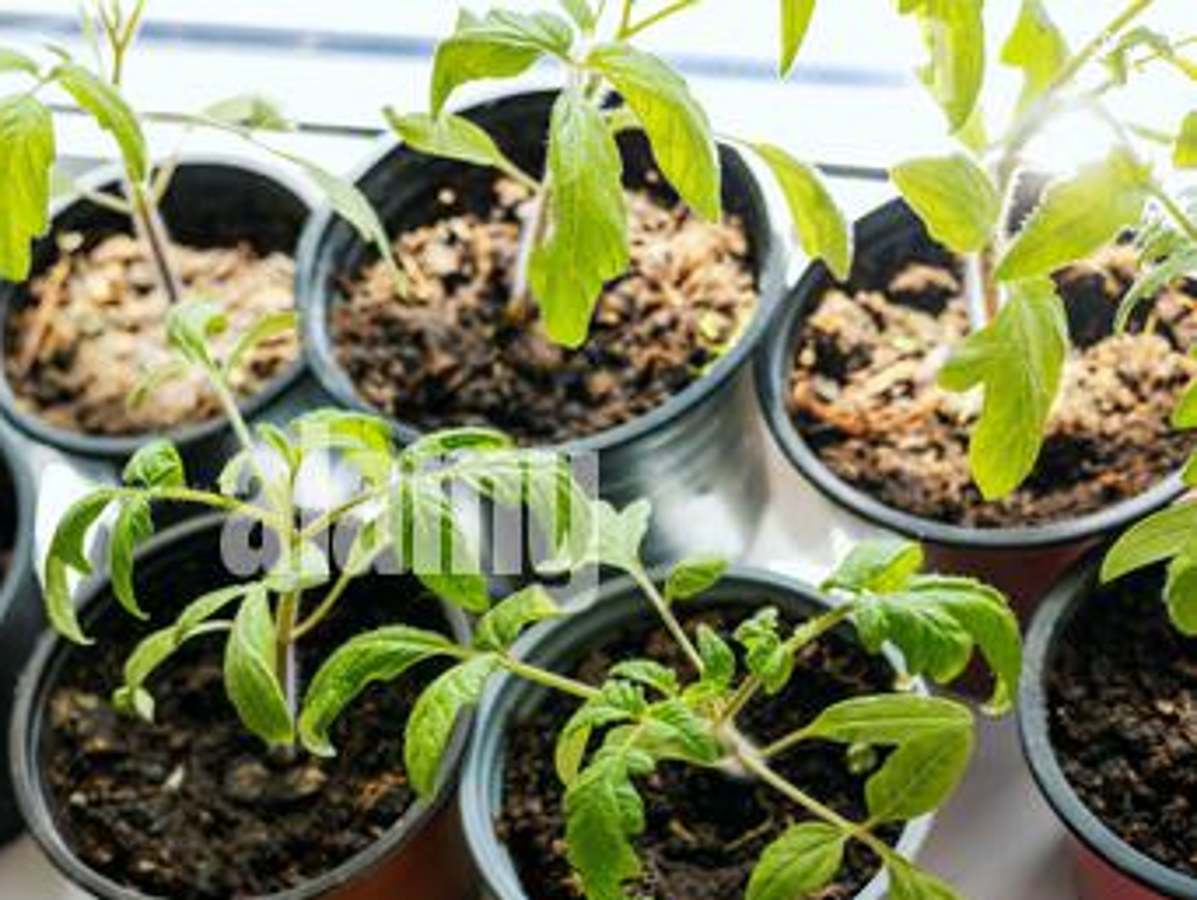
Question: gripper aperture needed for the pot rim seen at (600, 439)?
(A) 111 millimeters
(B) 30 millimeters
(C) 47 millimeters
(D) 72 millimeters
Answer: (A) 111 millimeters

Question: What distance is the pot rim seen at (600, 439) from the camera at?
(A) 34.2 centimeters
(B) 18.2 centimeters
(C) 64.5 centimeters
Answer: (C) 64.5 centimeters

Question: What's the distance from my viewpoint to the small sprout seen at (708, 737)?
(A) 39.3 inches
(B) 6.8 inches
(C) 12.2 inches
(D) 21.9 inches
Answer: (D) 21.9 inches

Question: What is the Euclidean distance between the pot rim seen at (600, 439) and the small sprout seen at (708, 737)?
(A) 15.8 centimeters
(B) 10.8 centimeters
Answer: (B) 10.8 centimeters

